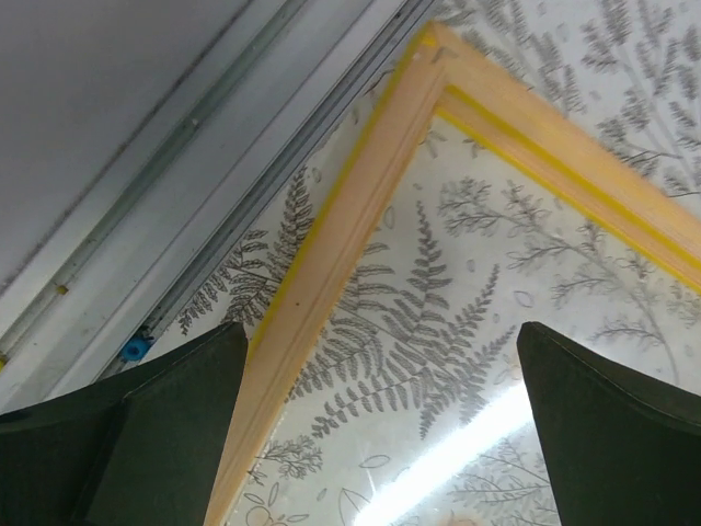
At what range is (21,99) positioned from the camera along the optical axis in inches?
7.69

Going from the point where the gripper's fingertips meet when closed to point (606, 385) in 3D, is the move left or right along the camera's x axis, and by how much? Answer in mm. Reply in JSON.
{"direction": "right", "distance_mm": 39}

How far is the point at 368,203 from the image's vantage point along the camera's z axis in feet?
0.577

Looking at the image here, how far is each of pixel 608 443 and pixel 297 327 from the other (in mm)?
113

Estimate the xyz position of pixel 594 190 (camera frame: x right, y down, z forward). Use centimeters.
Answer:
(10.4, -3.1, 19.3)

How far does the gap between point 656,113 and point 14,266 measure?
11.10 inches

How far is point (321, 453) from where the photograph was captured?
0.611 ft

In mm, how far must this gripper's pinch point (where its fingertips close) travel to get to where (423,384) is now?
55

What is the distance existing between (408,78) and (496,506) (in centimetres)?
18.6

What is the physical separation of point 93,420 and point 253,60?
171 mm

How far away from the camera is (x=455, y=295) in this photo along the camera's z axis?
19.0cm

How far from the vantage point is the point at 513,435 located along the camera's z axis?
0.665ft

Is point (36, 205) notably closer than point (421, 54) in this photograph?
No

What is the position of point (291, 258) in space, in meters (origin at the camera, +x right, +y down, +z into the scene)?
(-0.021, -0.002, 0.175)

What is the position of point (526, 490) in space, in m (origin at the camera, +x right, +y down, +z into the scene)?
(0.081, 0.104, 0.207)

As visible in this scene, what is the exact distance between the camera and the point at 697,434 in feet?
0.197

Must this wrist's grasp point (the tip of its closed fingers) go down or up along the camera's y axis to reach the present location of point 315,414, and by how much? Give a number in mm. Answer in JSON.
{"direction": "down", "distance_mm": 39}

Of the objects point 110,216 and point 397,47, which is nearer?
point 397,47

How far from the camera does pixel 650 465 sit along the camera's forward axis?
0.071 m

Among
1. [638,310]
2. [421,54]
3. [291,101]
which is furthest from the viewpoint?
[638,310]

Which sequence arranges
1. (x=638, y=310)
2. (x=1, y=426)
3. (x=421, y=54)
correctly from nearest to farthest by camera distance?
(x=1, y=426) < (x=421, y=54) < (x=638, y=310)

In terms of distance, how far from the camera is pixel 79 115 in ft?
0.655

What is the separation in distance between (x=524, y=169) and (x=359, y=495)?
15.0 centimetres

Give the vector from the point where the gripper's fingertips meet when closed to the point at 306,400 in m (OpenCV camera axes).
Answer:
(-0.028, 0.032, 0.034)

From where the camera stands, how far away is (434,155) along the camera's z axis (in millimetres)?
182

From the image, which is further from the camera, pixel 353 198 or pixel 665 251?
pixel 665 251

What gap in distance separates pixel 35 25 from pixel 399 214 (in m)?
0.159
